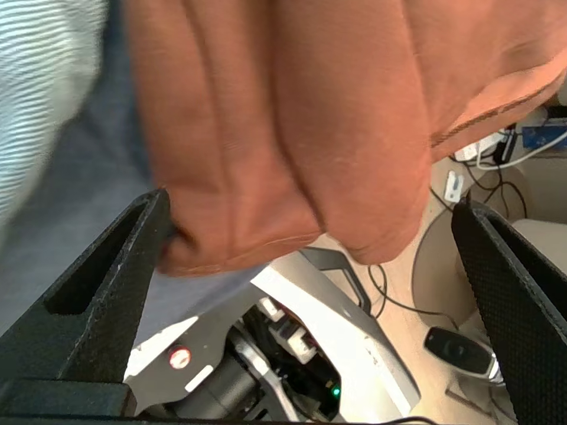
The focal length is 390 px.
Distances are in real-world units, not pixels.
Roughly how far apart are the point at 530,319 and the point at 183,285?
0.13m

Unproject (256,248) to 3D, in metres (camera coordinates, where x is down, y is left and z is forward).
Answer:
(0.015, 0.011, 0.157)

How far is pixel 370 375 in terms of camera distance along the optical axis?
25.04 inches

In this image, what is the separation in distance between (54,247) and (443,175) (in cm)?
102.0

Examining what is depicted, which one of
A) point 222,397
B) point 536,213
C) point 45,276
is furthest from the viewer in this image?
point 536,213

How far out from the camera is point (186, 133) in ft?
0.42

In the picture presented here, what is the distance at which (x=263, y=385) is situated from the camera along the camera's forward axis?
58.3 cm

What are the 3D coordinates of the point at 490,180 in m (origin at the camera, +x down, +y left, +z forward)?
(-0.090, -0.577, 1.066)

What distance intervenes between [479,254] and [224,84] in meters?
0.10

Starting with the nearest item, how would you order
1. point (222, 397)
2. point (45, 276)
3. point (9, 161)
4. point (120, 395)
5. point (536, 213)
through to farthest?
1. point (120, 395)
2. point (9, 161)
3. point (45, 276)
4. point (222, 397)
5. point (536, 213)

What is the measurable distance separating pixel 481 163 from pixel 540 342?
1109 mm

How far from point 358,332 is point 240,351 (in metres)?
0.19

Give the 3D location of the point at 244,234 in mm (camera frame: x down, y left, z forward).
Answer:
(8, 15, 149)

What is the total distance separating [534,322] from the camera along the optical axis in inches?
3.17

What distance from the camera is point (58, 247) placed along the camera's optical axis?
0.418 feet

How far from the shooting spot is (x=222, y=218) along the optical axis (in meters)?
0.14

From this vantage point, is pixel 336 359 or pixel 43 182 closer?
pixel 43 182

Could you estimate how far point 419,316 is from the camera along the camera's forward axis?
97.4cm

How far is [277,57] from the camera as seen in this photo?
13.4cm

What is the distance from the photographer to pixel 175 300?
0.17 m

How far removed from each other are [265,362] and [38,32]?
0.58 metres

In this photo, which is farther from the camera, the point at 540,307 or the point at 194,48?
the point at 194,48

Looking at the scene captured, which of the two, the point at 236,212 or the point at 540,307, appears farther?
the point at 236,212
